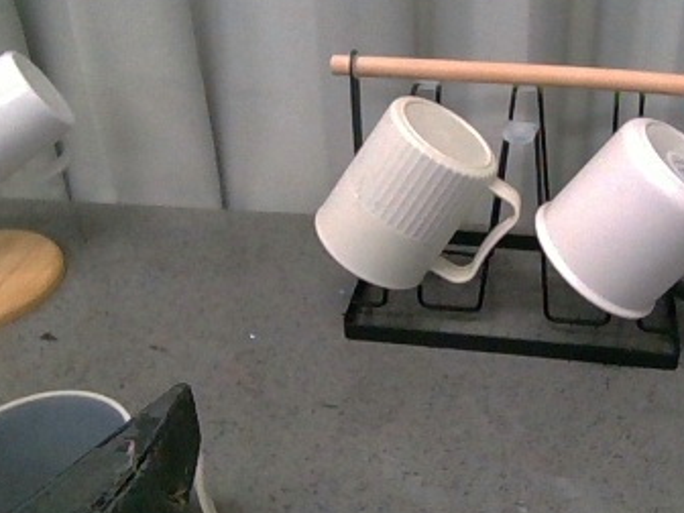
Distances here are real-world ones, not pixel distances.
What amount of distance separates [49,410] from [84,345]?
0.627ft

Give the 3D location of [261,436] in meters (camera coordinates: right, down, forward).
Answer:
(-0.046, 0.106, 0.494)

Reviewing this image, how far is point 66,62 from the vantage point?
0.693 meters

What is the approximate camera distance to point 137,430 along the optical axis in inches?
3.56

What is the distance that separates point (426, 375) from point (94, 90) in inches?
14.31

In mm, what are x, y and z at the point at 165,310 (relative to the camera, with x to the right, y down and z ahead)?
(-125, 39, 611)

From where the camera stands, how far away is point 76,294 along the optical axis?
0.638 metres

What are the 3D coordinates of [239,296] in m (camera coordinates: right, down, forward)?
(-0.074, 0.029, 0.618)

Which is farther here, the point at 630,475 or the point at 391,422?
the point at 391,422

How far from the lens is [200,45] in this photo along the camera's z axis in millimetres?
666

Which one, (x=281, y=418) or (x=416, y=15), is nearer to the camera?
(x=281, y=418)

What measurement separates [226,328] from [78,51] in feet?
0.851

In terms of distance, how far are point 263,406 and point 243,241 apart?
0.202 meters

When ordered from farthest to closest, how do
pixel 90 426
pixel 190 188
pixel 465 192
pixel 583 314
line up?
pixel 190 188, pixel 583 314, pixel 465 192, pixel 90 426

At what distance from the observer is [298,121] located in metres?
0.671

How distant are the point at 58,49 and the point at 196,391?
331 millimetres

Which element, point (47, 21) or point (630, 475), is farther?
point (47, 21)

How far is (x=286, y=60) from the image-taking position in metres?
0.643

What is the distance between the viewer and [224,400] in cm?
52.4

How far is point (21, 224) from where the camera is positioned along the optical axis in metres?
0.734

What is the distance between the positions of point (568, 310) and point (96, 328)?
333 millimetres

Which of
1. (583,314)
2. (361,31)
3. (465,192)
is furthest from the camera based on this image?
(361,31)

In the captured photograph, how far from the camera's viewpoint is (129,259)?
26.53 inches
